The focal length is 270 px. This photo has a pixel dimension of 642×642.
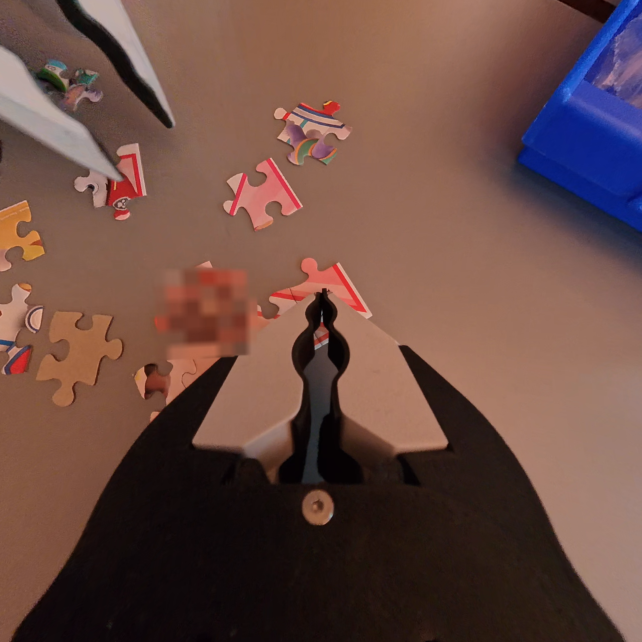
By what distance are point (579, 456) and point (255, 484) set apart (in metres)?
0.172

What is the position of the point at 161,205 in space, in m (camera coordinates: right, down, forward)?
(-0.100, -0.073, 0.169)

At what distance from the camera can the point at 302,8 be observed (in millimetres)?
197

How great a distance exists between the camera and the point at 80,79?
18.6 cm

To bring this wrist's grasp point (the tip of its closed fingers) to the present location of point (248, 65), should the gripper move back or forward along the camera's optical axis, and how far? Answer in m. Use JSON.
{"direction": "forward", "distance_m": 0.036}

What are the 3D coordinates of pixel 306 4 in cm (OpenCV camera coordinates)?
(-1.1, -23.3, 19.8)

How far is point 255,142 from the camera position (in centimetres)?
17.7

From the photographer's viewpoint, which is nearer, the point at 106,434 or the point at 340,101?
the point at 106,434

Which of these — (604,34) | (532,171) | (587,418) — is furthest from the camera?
(532,171)

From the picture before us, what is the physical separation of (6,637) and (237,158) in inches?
10.77

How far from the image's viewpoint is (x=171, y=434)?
66 millimetres

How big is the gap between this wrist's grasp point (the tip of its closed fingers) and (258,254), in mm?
46

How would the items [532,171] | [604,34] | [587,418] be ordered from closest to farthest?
1. [604,34]
2. [587,418]
3. [532,171]

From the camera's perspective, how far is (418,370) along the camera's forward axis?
3.36 inches

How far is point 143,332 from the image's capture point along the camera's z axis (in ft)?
0.503

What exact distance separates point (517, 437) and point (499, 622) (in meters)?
0.131

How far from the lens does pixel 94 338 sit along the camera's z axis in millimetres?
152

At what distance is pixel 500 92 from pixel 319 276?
0.585 feet

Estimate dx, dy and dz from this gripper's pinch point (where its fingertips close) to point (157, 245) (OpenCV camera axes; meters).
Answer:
(-0.100, -0.031, 0.011)

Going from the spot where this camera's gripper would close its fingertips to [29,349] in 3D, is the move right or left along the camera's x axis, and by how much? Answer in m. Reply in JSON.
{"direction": "left", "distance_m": 0.165}

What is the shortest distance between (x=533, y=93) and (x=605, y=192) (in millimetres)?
89

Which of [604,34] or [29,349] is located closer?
[604,34]

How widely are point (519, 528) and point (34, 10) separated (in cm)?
39.3

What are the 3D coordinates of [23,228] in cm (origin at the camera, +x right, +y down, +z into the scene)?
(-18.3, -5.7, 16.5)

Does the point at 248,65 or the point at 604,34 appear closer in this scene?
the point at 604,34

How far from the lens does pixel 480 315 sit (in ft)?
0.505

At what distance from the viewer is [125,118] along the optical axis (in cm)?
18.1
